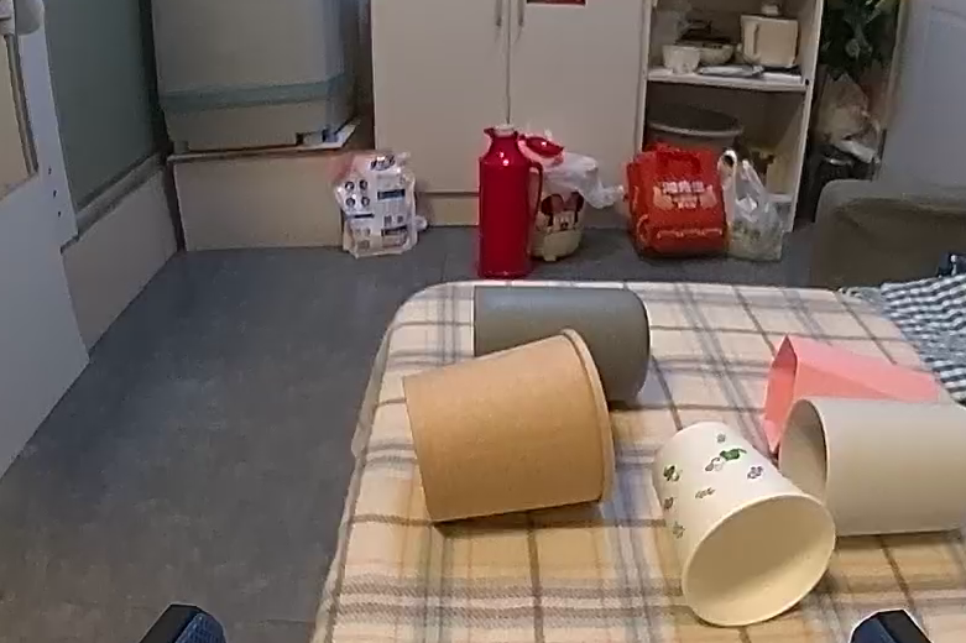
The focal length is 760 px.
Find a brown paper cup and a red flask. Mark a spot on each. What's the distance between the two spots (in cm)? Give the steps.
Brown paper cup: pixel (511, 430), depth ≈ 34.2 cm
Red flask: pixel (511, 179), depth ≈ 165.7 cm
Gap across the image ≈ 50.5 cm
Depth gap = 165.7 - 34.2 = 131.5 cm
Distance = sqrt(gap across the image^2 + depth gap^2) = sqrt(50.5^2 + 131.5^2) = 140.9 cm
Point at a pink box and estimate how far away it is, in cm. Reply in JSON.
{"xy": [807, 364], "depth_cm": 39.9}
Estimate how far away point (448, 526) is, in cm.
37.6
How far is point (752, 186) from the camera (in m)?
1.814
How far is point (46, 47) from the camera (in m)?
1.223
